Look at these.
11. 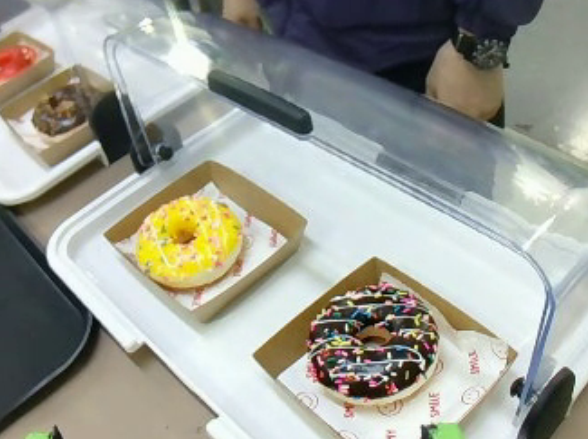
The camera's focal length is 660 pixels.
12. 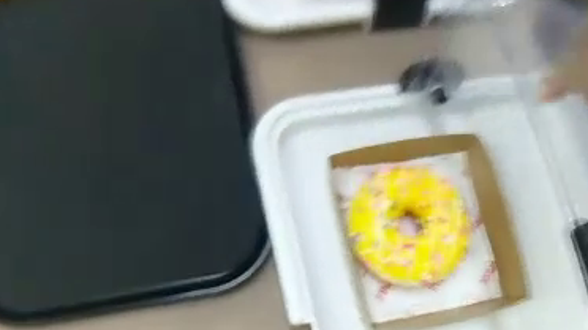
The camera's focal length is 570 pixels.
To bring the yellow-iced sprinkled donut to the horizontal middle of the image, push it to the left.
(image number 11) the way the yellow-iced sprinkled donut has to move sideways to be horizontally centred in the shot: right.
